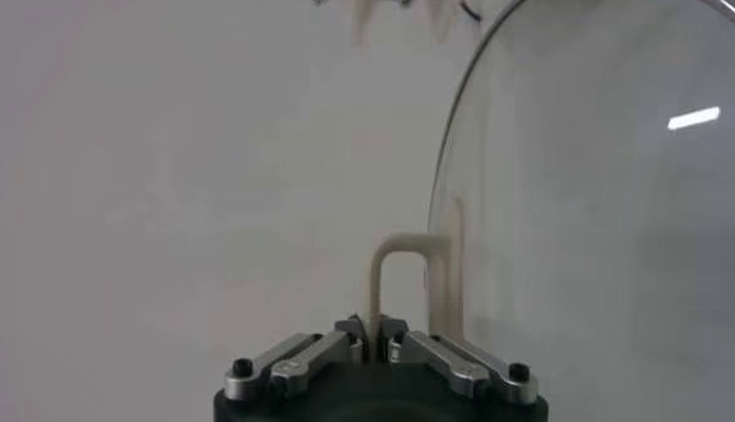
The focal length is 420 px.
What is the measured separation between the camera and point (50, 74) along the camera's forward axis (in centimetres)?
55.0

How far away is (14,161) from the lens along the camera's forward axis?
540mm

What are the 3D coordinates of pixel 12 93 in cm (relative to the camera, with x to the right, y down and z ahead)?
(-48.1, -15.9, 54.8)

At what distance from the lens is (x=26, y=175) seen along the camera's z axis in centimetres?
53.9

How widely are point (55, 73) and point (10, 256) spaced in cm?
25.2

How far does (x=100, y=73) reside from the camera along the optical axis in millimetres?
545

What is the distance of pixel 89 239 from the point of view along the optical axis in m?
0.531

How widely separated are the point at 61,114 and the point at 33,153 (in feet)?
0.212

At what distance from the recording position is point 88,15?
0.553 meters

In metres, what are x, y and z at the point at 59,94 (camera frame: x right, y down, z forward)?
(-0.415, -0.156, 0.547)

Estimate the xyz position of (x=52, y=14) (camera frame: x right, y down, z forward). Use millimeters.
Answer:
(-429, -267, 557)

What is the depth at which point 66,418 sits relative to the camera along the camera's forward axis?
516mm

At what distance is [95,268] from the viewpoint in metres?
0.525

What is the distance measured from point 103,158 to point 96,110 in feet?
0.218

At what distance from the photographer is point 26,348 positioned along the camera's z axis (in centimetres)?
52.1

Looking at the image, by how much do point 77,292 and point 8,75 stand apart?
310 millimetres
